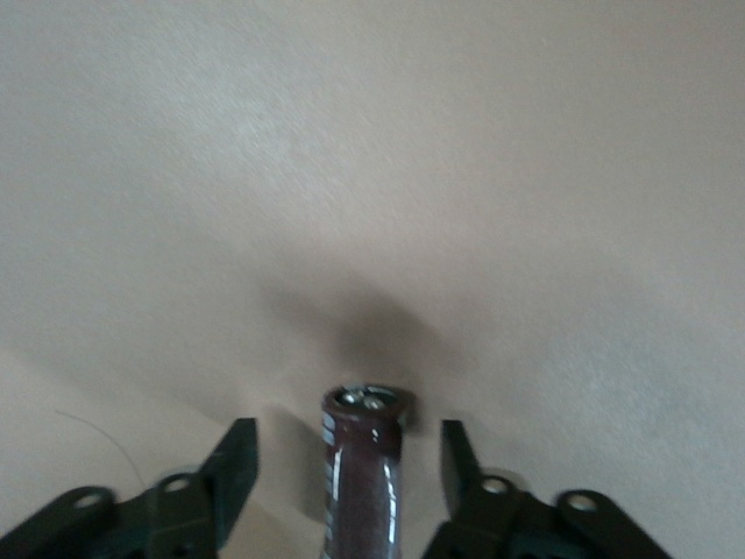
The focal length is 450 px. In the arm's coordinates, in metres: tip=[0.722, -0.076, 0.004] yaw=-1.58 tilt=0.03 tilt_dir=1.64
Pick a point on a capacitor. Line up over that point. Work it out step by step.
Capacitor: pixel (362, 471)
Spot straight below the gripper: (347, 455)
Error right in the picture ~ 0.006 m
Error up in the picture ~ 0.005 m, ignoring height (the point only appears below the landing spot because of the viewpoint)
Picture right, in the arm's axes = (cos(yaw), sin(yaw)) = (cos(-1.58), sin(-1.58)) = (-0.009, -1.000)
Picture up, in the arm's axes = (-sin(yaw), cos(yaw)) = (1.000, -0.009)
Move = error right * picture right + error up * picture up = 0.006 * (-0.009, -1.000) + 0.005 * (1.000, -0.009) = (0.005, -0.006) m
Goal = tip + move = (0.722, -0.076) + (0.005, -0.006) = (0.727, -0.082) m
Distance to move = sqrt(0.005**2 + (-0.006)**2) = 0.008 m
Lined up already (within 0.02 m)? 0.008 < 0.02, so yes
